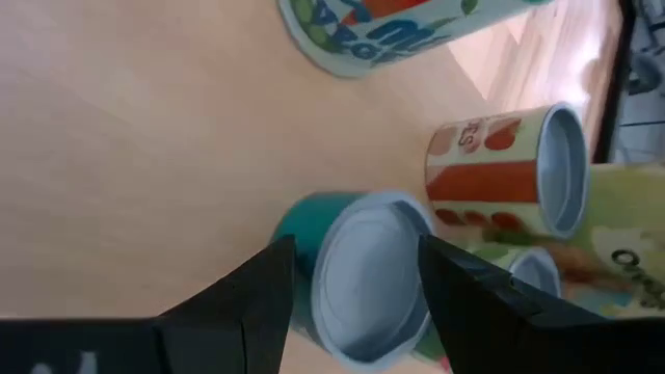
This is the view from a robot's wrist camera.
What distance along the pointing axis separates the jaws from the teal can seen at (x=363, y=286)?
0.7 cm along the approach axis.
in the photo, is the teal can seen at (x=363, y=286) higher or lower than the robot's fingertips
In the photo, the teal can seen at (x=363, y=286) appears lower than the robot's fingertips.
